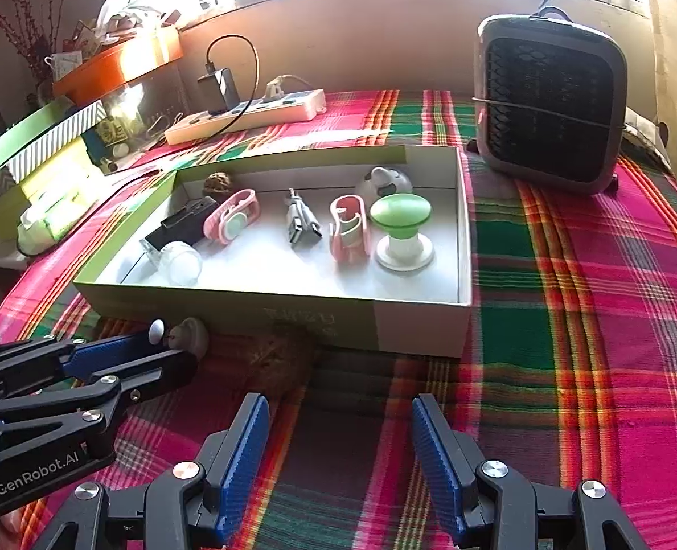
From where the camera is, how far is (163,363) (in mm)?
139

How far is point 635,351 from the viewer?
12.7 centimetres

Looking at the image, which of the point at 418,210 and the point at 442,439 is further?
the point at 418,210

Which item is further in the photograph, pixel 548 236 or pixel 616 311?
pixel 548 236

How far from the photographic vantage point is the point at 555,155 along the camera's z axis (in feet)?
0.689

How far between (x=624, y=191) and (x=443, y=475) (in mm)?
304

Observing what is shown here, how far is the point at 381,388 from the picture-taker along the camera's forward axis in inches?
5.67

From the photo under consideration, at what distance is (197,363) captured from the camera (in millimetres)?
155

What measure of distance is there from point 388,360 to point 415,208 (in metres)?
0.079

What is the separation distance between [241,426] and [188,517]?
1.38 inches

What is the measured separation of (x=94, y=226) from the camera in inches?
13.25

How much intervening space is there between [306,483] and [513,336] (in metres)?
0.114

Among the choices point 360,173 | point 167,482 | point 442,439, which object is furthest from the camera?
point 360,173

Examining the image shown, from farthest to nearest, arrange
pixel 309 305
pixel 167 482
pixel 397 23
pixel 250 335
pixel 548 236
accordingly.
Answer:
pixel 397 23
pixel 548 236
pixel 250 335
pixel 309 305
pixel 167 482

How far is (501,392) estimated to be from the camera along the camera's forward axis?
131 millimetres

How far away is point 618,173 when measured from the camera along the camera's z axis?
9.88 inches

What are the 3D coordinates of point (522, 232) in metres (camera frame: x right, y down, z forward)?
(0.118, -0.030, 0.203)

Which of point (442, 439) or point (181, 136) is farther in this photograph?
point (181, 136)

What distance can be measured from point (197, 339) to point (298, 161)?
0.157 meters

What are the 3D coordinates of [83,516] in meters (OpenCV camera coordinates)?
(-0.056, 0.050, 0.047)

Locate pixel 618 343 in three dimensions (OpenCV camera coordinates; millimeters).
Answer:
(142, 30, 133)

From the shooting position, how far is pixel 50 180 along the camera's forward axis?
0.395 meters
